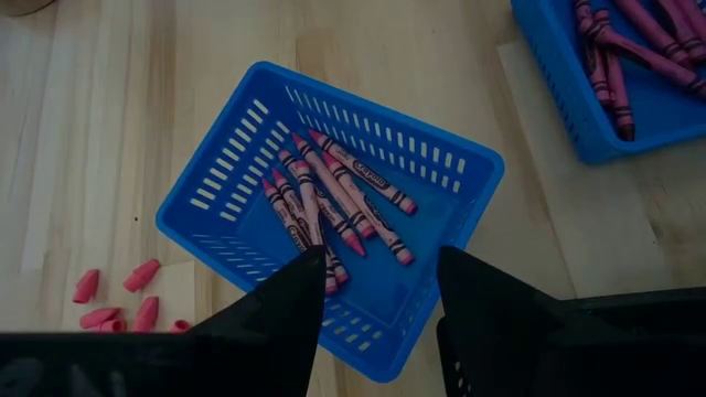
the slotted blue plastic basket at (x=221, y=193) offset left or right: Left 9 cm.
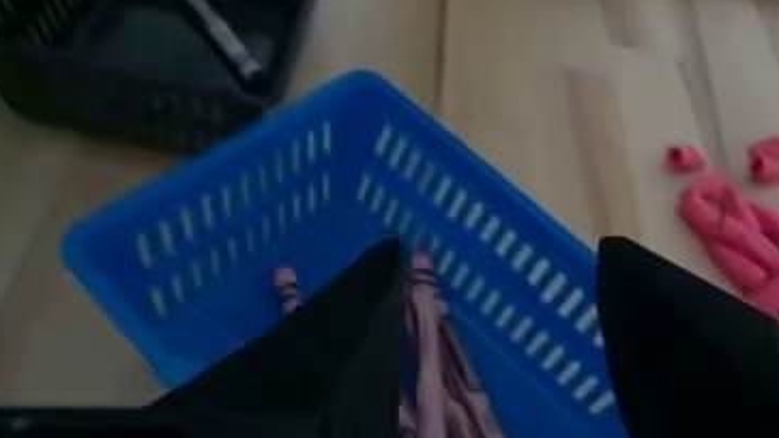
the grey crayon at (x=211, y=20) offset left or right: Left 11 cm.
